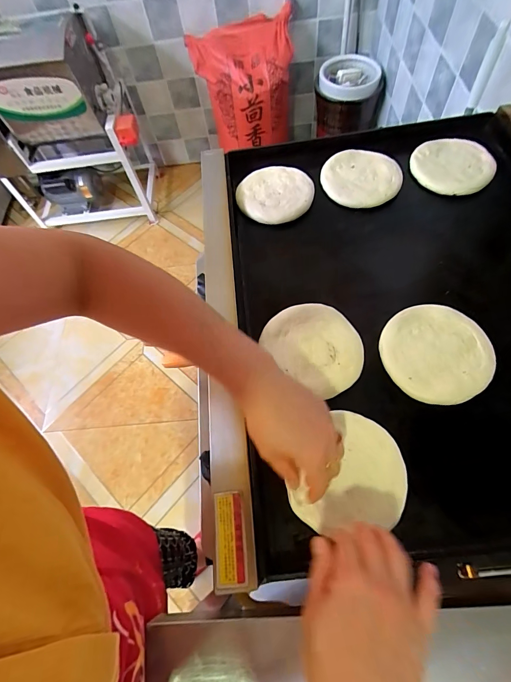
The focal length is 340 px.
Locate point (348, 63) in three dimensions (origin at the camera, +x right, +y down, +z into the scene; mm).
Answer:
(435, -1297, 1582)

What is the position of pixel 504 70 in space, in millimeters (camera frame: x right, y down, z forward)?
(582, -630, 787)

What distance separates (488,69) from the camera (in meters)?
0.782

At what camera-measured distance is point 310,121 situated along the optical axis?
6.191 feet

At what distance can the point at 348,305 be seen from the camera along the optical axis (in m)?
0.489

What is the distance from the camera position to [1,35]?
104.7 cm

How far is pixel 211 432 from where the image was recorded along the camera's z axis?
556mm

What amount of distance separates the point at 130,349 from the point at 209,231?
82.6 cm

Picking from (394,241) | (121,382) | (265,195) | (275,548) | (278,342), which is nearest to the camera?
(275,548)

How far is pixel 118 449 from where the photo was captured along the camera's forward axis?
4.125 feet

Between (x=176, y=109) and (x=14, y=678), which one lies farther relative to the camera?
(x=176, y=109)

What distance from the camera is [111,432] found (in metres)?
1.283

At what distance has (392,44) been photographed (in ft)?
5.080

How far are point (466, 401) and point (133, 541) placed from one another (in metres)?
0.518

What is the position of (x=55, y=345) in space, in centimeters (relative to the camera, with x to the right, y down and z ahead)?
(-84.2, 2.1, 142.3)

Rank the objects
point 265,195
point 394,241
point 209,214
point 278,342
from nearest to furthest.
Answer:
point 278,342 → point 394,241 → point 265,195 → point 209,214

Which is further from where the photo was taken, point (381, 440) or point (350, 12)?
point (350, 12)

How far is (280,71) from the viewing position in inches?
57.76

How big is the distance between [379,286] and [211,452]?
0.370 metres

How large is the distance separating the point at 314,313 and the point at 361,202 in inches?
9.15

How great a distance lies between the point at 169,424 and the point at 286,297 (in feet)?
3.141

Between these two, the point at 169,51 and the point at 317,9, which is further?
the point at 317,9

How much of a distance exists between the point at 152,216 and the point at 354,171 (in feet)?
4.504
